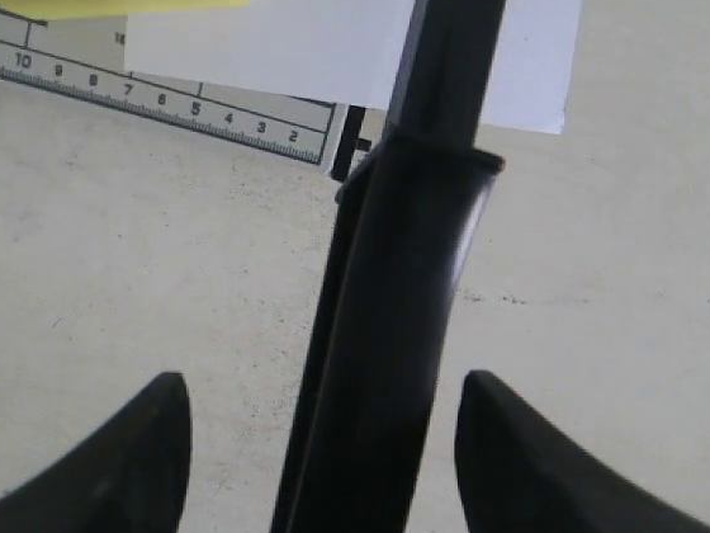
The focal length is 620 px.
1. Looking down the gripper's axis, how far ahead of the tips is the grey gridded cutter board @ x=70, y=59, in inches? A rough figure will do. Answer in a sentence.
Ignoring sideways offset, the grey gridded cutter board @ x=70, y=59 is ahead of the fingertips along the gripper's pointing direction by 4 inches.
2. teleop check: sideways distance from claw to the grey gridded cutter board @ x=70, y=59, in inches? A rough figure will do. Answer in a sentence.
The horizontal offset in the image from the tool tip to the grey gridded cutter board @ x=70, y=59 is 3 inches to the left.
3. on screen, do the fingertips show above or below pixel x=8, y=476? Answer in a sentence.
In the photo, the fingertips are above pixel x=8, y=476.
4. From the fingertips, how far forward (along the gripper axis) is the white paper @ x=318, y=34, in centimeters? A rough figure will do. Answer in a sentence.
In the pointing direction, the distance still to close between the jaws and the white paper @ x=318, y=34 is 9 centimeters.
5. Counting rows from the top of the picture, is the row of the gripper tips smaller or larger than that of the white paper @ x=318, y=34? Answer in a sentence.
The row number is larger for the gripper tips.
